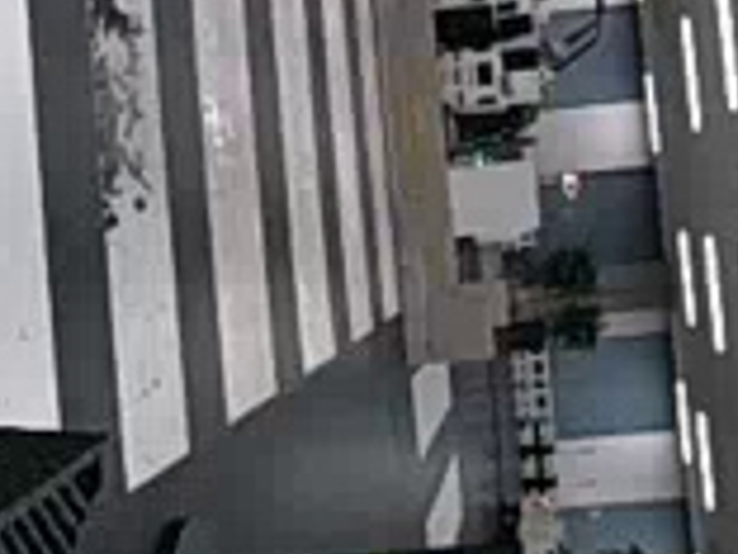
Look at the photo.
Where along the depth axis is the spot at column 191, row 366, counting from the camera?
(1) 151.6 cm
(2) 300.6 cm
2
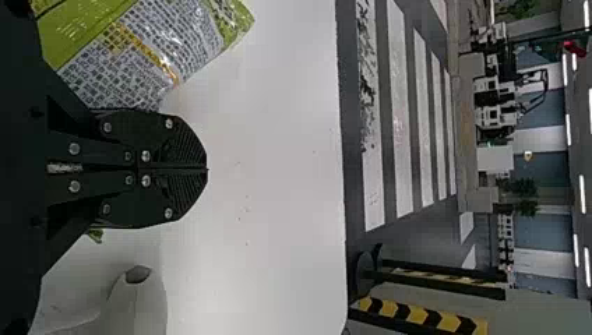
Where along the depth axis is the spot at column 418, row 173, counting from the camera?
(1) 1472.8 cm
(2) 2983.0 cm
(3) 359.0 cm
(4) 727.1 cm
3
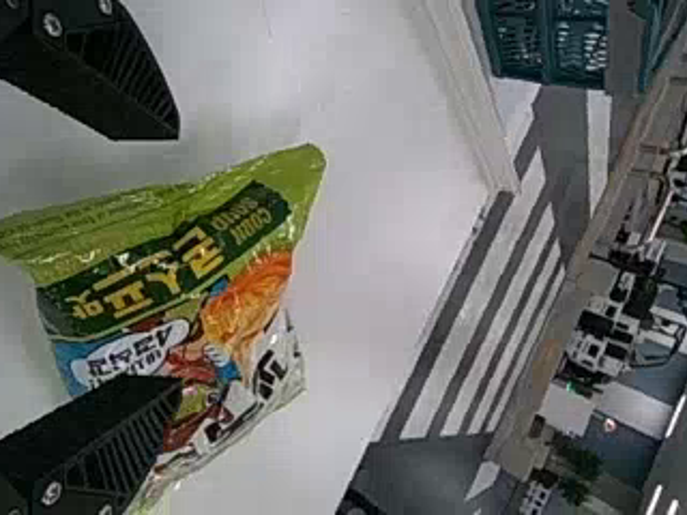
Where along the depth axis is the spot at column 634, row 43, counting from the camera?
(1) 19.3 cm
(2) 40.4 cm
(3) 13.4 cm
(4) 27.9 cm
2
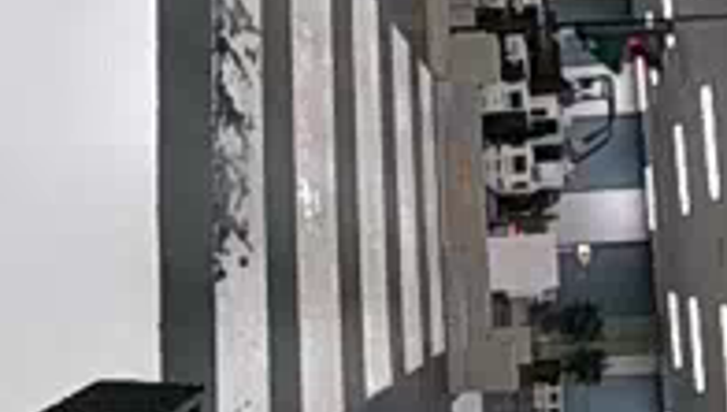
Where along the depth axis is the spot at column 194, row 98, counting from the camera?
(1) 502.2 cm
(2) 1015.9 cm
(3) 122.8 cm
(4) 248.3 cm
4
